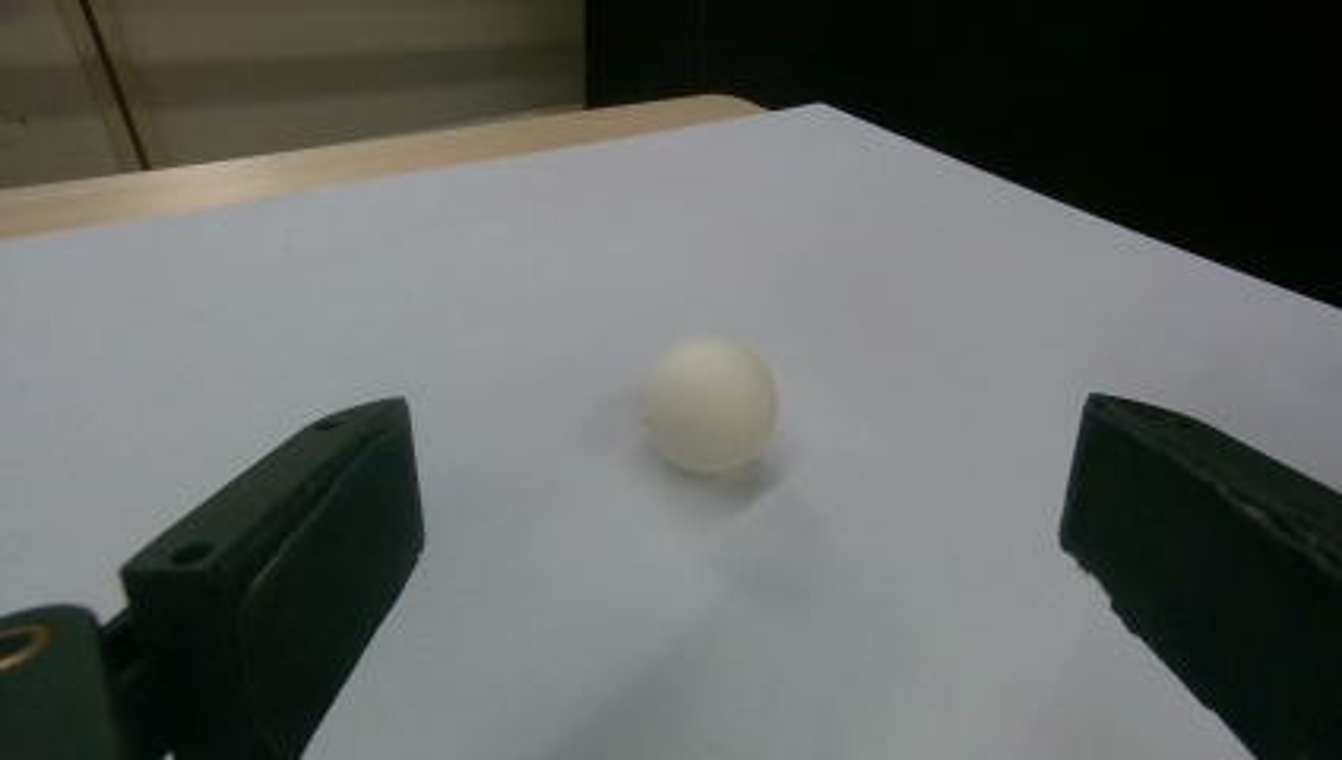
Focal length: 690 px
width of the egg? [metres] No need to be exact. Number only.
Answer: 0.04
